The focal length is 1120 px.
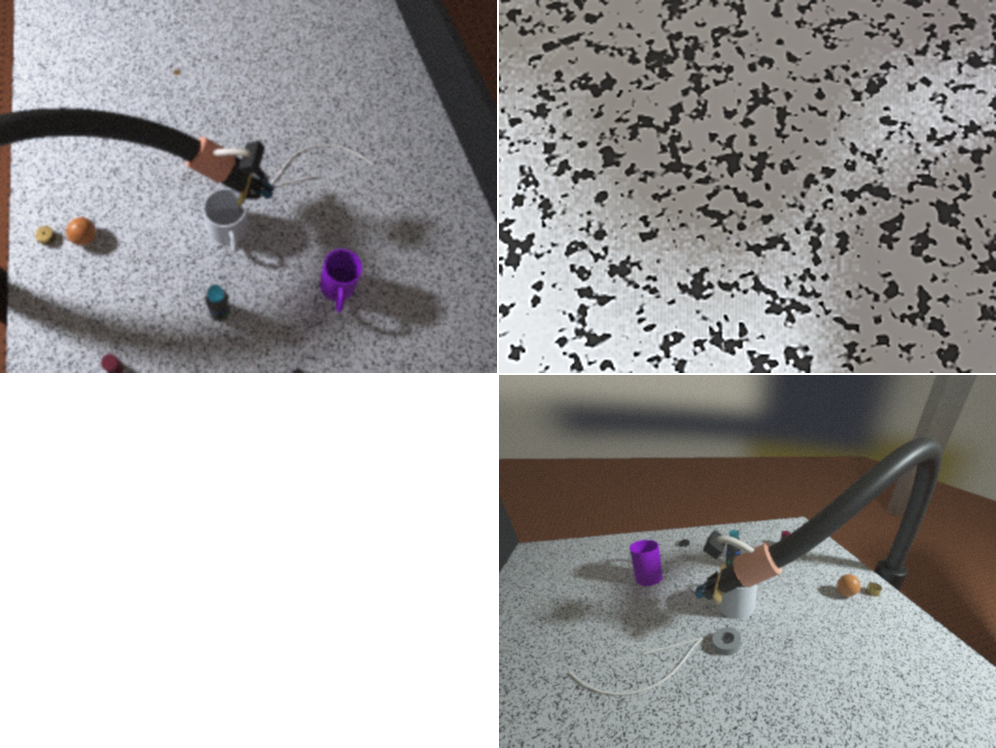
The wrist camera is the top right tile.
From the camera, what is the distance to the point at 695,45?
237mm

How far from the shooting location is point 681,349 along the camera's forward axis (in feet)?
0.67

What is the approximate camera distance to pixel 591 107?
0.23 meters

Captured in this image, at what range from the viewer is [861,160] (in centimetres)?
22.2
